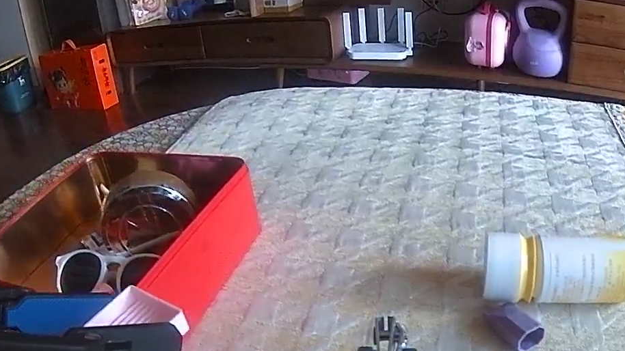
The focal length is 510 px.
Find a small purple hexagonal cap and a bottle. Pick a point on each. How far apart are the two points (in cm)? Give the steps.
Small purple hexagonal cap: pixel (514, 324), depth ≈ 29.8 cm
Bottle: pixel (526, 269), depth ≈ 30.9 cm
Difference across the image ≈ 3.4 cm
Depth difference = 30.9 − 29.8 = 1.1 cm
Straight-line distance = √(difference across the image² + depth difference²) = √(3.4² + 1.1²) = 3.6 cm
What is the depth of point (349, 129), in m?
0.562
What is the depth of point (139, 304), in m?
0.213
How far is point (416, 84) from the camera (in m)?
1.945
